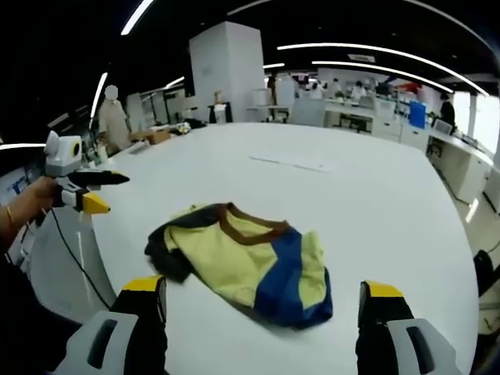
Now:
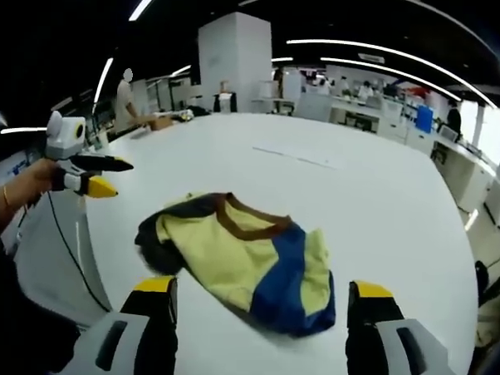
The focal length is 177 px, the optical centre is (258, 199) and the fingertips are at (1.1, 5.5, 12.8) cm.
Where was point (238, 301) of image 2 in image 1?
[243, 299]
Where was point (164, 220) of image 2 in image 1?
[171, 231]
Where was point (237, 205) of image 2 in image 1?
[237, 214]
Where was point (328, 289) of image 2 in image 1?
[324, 284]
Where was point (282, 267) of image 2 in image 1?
[281, 267]
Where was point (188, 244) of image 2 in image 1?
[194, 252]
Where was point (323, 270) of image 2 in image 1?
[319, 267]
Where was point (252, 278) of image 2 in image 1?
[254, 279]
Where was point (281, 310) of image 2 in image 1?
[281, 305]
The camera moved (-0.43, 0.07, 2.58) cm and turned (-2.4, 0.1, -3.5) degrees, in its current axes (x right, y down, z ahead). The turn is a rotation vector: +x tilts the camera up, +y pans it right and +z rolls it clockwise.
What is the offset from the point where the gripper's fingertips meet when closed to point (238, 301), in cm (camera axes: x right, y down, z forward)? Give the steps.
Match in image 1: (243, 299)
Lens distortion: noticeable, but triangulation still works here
With the camera's turn undone = (243, 299) rotated by (2.4, -0.1, 3.5) degrees = (237, 288)
Shift in y = 288 - 301 = -13 px
Pixels from centre = 288 - 199 = 89 px
Depth = (focal length * move down - pixels from centre * move ahead) / shift = (177 * 0.07 - 89 * 2.58) / (-13) = (12.39 - 229.62) / (-13) = -217.23 / (-13) = 16.7 cm
Right of the camera ≈ -2.2 cm
Down from the camera ≈ 11.0 cm
From the fingertips = (right, down, depth) - fingertips = (-2.2, 11.0, 16.7) - (1.1, 5.5, 12.8) = (-3.3, 5.5, 3.9) cm
If I closed now, would that point be between the fingertips? no
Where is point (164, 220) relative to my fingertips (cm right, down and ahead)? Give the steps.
Match in image 1: (171, 231)
Lens distortion: too large to triangulate
Depth ≈ 26.6 cm
Right of the camera ≈ -15.9 cm
Down from the camera ≈ 3.6 cm
From the fingertips = (right, down, depth) - fingertips = (-15.9, 3.6, 26.6) - (1.1, 5.5, 12.8) = (-17.0, -1.9, 13.8) cm
If I closed now, would that point be between the fingertips? no
